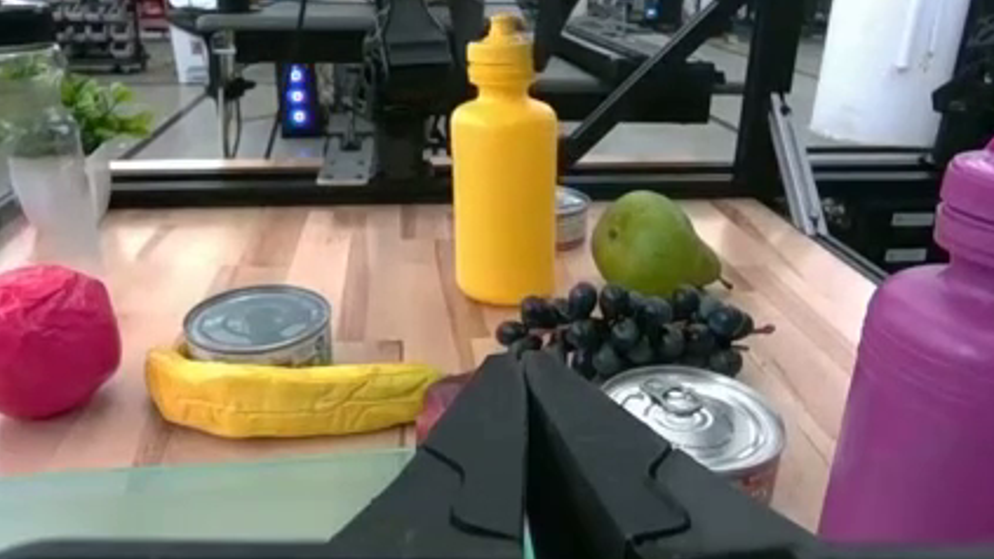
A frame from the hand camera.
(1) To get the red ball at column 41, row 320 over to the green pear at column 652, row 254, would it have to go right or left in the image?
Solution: right
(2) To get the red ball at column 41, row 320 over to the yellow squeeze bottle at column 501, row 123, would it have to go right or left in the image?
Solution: right
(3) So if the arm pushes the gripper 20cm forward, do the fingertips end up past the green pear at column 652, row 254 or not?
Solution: no
